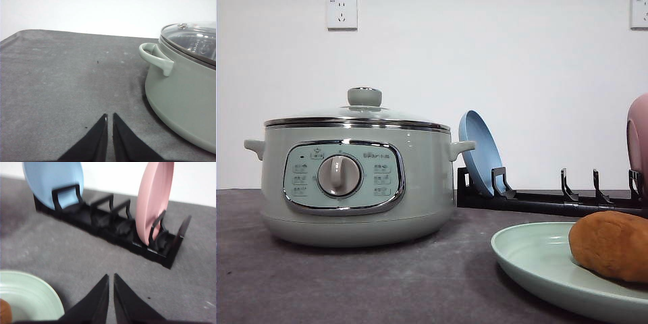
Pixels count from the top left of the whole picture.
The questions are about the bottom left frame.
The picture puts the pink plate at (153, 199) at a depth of 37.8 cm.
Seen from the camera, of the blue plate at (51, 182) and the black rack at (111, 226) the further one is the blue plate.
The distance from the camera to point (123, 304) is 7.0 cm.
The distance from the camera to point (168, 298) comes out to 25.5 cm.
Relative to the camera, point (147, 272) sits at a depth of 29.8 cm.
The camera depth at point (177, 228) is 46.9 cm.
